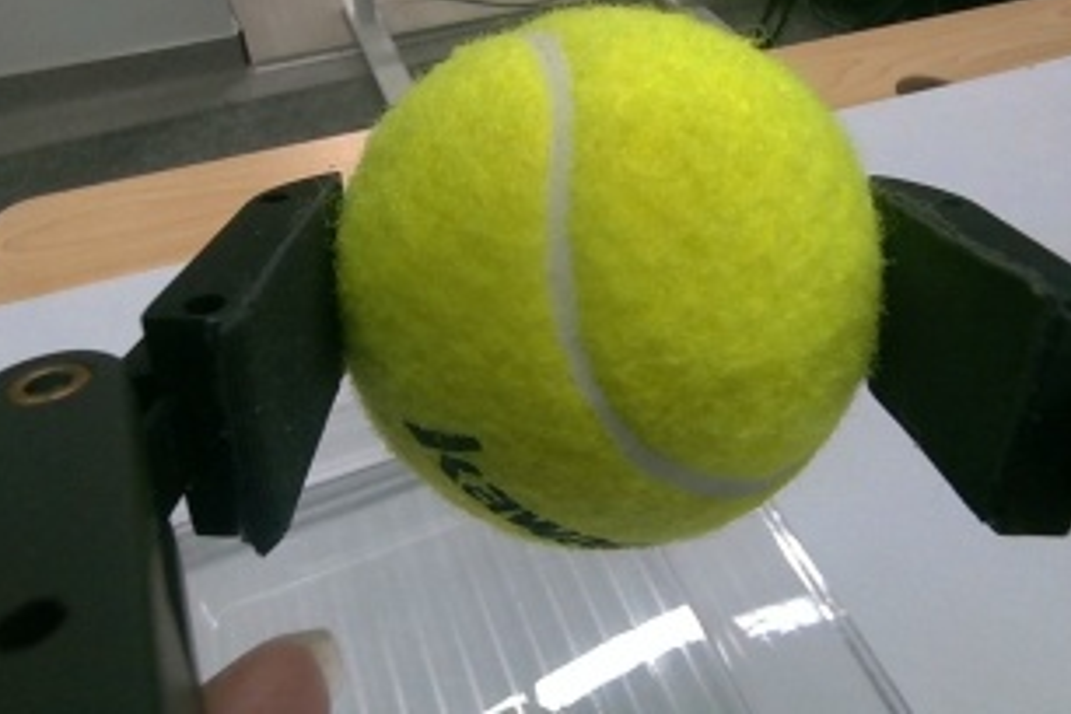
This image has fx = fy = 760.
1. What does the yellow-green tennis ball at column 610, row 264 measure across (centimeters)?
Just about 6.8 cm.
